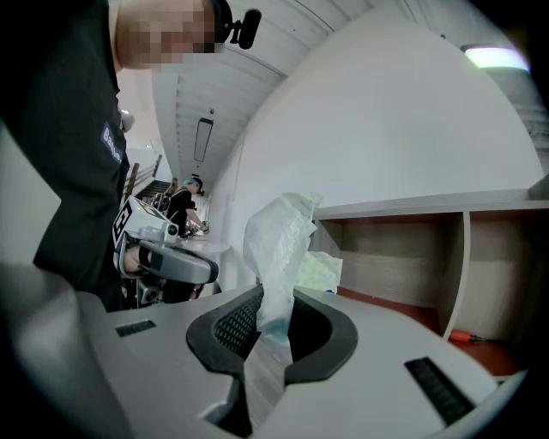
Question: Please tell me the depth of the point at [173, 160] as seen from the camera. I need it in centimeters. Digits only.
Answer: 249.9

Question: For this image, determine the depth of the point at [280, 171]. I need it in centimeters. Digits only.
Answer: 74.9

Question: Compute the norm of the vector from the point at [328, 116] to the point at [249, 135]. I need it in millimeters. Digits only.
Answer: 1306

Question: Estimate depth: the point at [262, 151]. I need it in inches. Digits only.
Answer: 40.9

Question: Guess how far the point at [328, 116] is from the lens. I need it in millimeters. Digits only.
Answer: 486

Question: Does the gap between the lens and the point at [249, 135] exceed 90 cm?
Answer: yes

